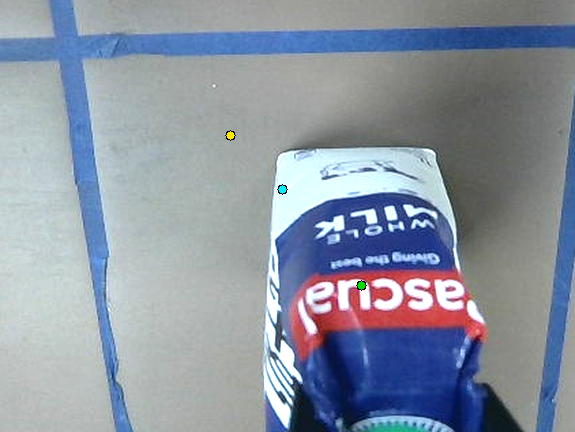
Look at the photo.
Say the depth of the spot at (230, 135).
The z-distance from the camera to the spot at (230, 135) is 0.301m.
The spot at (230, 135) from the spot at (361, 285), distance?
The distance from the spot at (230, 135) to the spot at (361, 285) is 0.161m.
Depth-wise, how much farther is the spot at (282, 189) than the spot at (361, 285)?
The difference in camera distance, the spot at (282, 189) minus the spot at (361, 285), is 0.094m.
